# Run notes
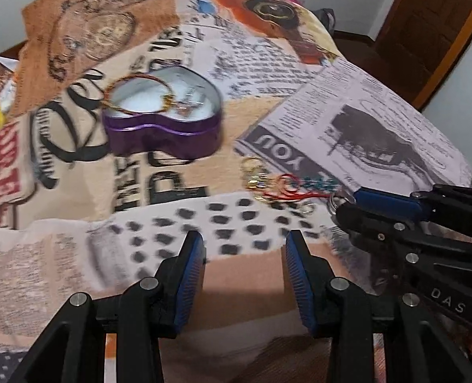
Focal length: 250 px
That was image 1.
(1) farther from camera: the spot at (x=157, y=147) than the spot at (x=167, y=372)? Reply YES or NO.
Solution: YES.
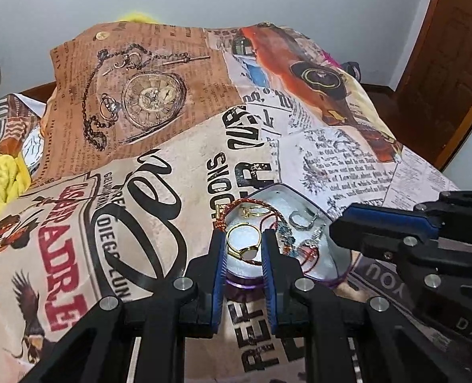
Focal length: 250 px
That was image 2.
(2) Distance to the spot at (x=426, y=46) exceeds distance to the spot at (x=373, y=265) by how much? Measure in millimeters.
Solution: 1055
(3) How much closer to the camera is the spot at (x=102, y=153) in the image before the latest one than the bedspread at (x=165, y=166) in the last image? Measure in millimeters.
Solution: 76
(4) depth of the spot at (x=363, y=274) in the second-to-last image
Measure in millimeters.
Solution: 129
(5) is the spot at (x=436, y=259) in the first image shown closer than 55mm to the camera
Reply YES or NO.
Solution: NO.
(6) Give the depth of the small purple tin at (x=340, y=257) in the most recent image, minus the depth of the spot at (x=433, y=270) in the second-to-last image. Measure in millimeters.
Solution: 79
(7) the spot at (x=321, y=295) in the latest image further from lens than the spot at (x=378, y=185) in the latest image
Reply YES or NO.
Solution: NO.
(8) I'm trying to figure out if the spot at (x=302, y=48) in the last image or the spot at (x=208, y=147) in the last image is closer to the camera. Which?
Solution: spot at (x=208, y=147) in the last image
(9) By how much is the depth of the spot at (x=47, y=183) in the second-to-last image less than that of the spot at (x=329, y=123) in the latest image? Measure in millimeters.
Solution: 278
